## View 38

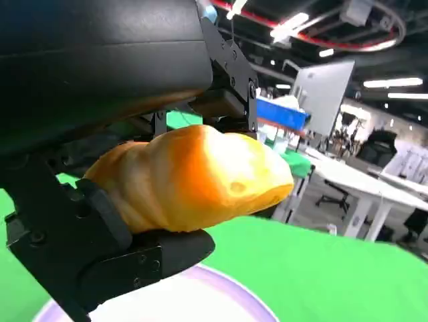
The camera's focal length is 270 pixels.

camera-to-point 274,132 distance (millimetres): 1071
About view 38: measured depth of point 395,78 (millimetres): 4985
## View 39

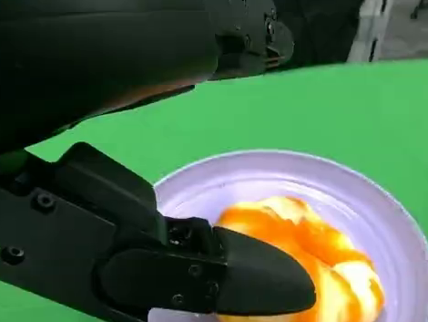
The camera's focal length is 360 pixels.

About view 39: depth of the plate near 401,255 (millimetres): 220
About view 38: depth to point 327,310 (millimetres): 311
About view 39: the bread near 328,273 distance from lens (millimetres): 182
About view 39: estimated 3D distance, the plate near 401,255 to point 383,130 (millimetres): 178
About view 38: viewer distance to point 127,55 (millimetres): 63
